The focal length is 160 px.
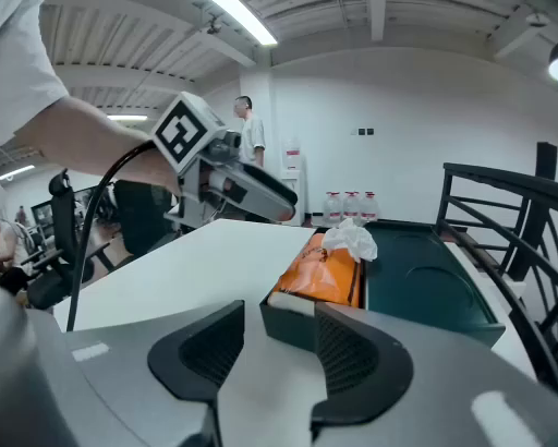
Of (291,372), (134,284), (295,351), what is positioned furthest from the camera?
(134,284)

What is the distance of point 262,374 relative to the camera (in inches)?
5.67

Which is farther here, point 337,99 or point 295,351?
point 337,99

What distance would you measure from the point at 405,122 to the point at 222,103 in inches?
120.77

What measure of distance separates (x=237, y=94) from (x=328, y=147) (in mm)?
1938

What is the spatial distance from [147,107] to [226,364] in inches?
204.24

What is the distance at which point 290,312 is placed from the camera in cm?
15.3

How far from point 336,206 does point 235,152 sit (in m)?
2.215

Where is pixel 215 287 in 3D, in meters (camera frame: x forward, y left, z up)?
(0.284, 0.119, -0.119)

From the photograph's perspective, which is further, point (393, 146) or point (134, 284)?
point (393, 146)

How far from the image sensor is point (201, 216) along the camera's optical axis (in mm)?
211

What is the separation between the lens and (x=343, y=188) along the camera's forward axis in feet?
7.475

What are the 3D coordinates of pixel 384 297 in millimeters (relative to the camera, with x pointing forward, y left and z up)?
(161, -120, -84)

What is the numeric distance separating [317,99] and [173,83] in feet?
9.017

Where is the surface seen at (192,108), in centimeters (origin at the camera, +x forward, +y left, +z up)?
(14.6, 9.4, 12.6)

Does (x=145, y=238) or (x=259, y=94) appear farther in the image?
(x=259, y=94)

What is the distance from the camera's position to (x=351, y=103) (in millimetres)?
1945

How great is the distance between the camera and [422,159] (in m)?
1.744

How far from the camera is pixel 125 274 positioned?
31.1cm

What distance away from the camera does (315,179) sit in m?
2.394

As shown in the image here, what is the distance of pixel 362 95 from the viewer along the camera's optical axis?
72.95 inches

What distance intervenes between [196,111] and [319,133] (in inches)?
98.26

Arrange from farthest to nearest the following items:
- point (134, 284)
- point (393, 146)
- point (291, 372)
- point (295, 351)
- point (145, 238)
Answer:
point (393, 146) → point (145, 238) → point (134, 284) → point (295, 351) → point (291, 372)
